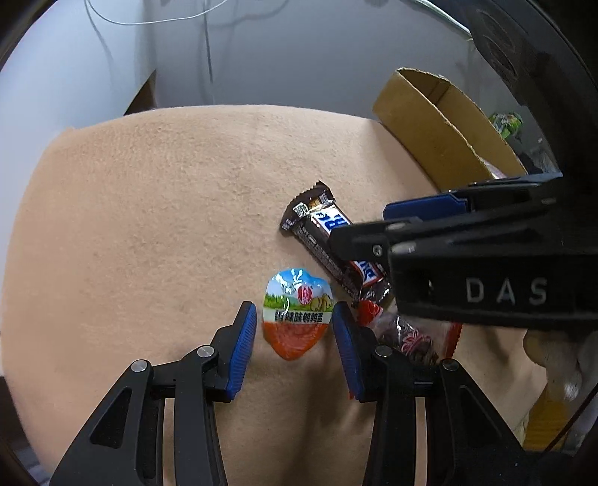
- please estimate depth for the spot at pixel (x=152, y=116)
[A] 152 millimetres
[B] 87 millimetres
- [A] 152 millimetres
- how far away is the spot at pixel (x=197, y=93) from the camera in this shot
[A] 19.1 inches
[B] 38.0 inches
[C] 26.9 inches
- [A] 19.1 inches
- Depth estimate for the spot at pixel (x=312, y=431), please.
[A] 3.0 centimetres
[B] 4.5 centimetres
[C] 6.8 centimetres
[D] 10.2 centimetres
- [D] 10.2 centimetres
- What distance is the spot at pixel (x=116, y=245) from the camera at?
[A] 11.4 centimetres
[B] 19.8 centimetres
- [A] 11.4 centimetres
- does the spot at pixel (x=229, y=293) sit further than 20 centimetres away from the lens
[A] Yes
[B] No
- [B] No
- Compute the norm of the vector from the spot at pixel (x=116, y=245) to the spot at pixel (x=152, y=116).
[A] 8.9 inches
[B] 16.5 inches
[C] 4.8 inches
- [C] 4.8 inches
